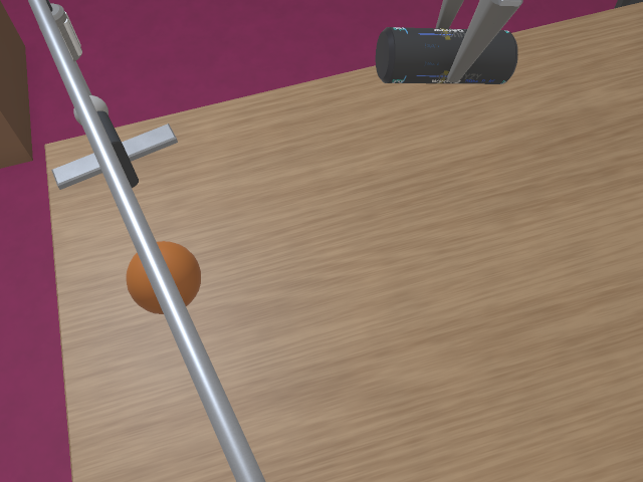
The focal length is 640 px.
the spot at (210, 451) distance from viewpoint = 63.3 cm
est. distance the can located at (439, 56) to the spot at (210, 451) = 44.6 cm
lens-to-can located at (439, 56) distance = 61.6 cm
